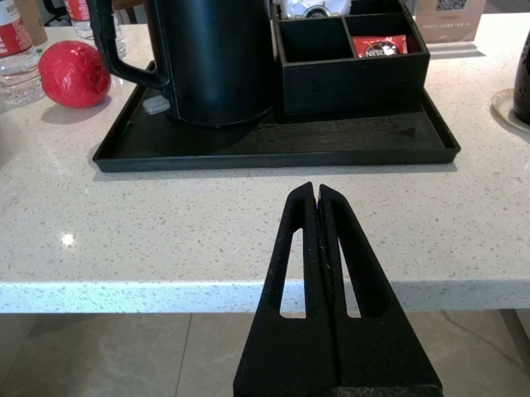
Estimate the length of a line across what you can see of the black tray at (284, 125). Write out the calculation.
Real span ≈ 36.0 cm
Edges: (109, 130), (443, 121)
Span in pixels = sqrt((443 - 109)^2 + (130 - 121)^2) = 334 px
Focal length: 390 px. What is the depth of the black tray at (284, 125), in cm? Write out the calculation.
Distance = focal length * real span / span in pixels = 390 * 36.0 / 334 = 42.0 cm
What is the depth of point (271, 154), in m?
0.373
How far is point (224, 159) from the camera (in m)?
0.377
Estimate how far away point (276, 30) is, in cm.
44.9
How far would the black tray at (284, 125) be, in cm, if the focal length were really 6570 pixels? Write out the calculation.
Distance = focal length * real span / span in pixels = 6570 * 36.0 / 334 = 708.1 cm
